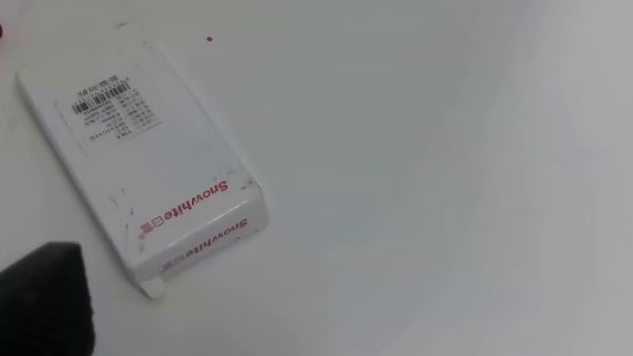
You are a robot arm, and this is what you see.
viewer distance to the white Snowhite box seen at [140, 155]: 34.5 centimeters
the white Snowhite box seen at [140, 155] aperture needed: 7.0 centimeters
